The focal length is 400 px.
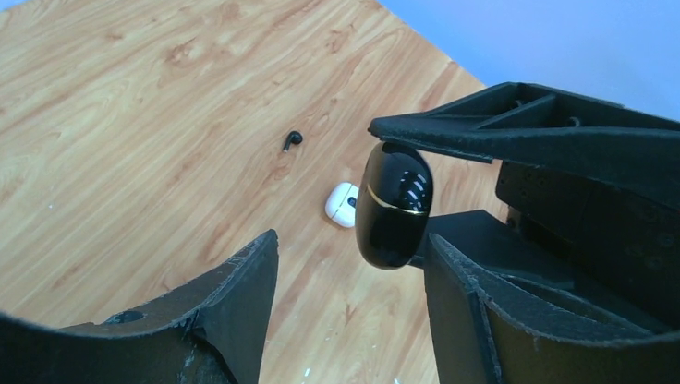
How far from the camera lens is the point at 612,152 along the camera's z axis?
0.127 m

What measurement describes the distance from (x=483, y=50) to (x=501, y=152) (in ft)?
2.153

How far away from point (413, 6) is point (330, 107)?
30.9cm

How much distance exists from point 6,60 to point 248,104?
0.812 feet

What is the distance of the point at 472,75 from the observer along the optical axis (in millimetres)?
759

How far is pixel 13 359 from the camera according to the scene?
0.037 meters

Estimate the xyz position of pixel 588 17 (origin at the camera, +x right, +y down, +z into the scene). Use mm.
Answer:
(387, -273, 604)

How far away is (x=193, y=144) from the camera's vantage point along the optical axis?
46.0 cm

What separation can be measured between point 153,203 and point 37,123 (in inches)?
5.48

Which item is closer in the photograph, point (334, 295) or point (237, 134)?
point (334, 295)

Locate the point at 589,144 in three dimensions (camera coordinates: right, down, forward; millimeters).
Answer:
(84, -16, 130)

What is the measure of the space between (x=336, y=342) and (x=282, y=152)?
0.231m

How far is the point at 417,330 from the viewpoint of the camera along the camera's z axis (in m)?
0.457

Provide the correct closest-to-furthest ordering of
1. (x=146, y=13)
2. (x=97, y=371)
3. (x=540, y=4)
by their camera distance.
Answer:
(x=97, y=371) → (x=146, y=13) → (x=540, y=4)

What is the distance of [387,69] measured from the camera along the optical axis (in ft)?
2.109

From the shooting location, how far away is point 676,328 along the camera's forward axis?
13.6 centimetres

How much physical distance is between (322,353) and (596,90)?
0.634m

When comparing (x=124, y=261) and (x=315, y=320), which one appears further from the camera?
(x=315, y=320)

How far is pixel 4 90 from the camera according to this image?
410 mm

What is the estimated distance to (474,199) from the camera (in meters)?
0.584

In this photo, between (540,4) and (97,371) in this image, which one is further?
(540,4)

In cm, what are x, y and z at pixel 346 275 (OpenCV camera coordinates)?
(0.7, 9.6, 45.6)

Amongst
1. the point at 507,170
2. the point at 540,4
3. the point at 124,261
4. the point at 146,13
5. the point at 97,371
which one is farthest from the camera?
the point at 540,4
